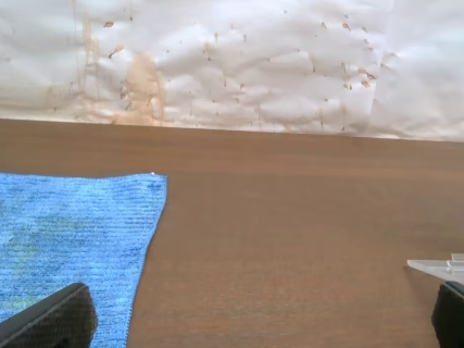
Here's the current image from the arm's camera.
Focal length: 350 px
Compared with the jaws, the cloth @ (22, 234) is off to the left.
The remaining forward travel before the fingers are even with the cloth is 198 mm.
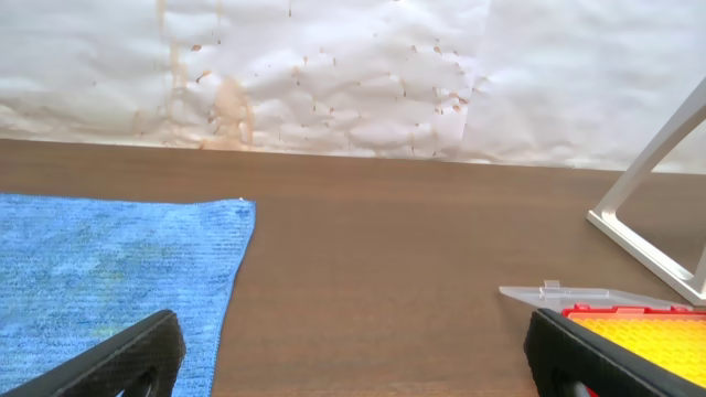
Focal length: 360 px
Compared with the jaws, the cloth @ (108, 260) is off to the left.
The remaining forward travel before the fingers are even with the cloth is 198 mm.
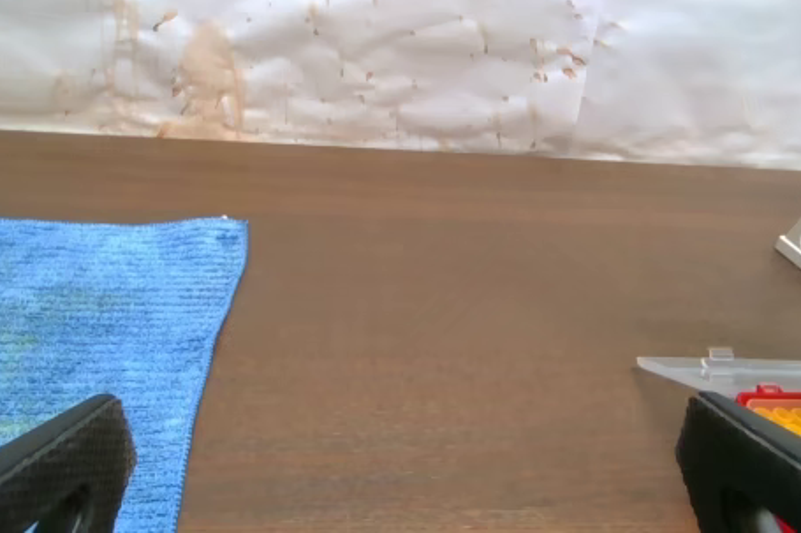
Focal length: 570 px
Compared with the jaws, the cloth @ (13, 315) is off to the left.
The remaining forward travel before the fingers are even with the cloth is 198 mm.
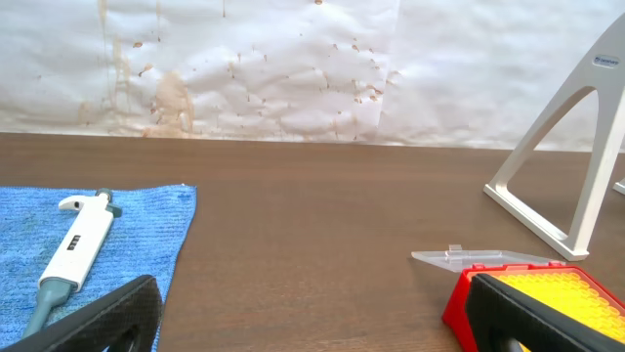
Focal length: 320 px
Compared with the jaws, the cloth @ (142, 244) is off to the left.
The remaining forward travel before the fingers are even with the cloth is 191 mm.
